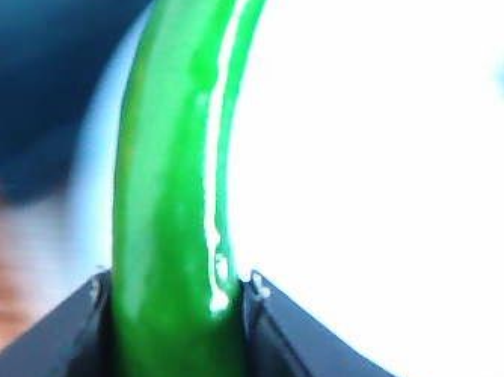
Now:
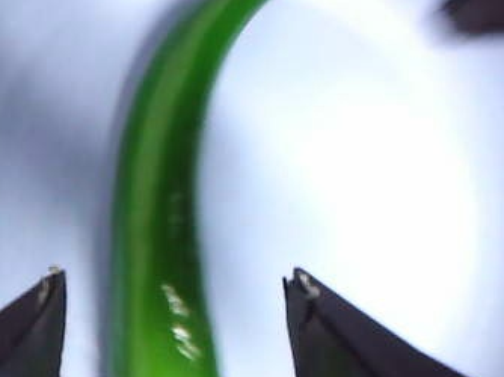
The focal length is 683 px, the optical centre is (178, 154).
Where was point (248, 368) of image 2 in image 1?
out of view
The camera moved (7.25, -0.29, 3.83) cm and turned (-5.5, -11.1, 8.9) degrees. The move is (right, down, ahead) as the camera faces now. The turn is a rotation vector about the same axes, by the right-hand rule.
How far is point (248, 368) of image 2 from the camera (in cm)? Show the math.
Match in image 1: out of view, so can't triangulate
Depth by eye ≈ 25.1 cm
